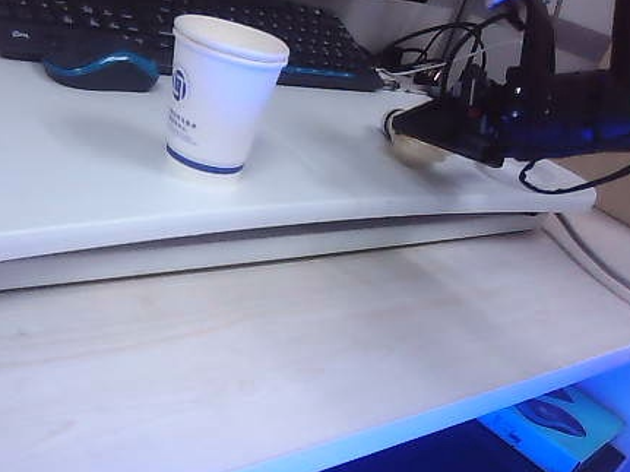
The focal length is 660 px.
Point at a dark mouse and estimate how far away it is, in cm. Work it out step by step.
Pixel: (95, 62)
Edge pixels: (43, 60), (157, 64)
Size in pixels = sqrt((157 - 43)^2 + (64 - 60)^2) = 114 px
Real size: about 9.6 cm
Depth = focal length * real size / size in pixels = 660 * 9.6 / 114 = 55.6 cm
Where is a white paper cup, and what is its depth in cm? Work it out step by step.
Pixel: (228, 63)
Edge pixels: (201, 170), (235, 21)
Size in pixels = sqrt((235 - 201)^2 + (170 - 21)^2) = 153 px
Real size: about 9.7 cm
Depth = focal length * real size / size in pixels = 660 * 9.7 / 153 = 41.8 cm
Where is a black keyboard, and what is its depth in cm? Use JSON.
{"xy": [29, 18], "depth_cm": 56.4}
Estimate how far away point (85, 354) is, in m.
0.368
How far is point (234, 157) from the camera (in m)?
0.444
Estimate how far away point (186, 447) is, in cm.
33.0
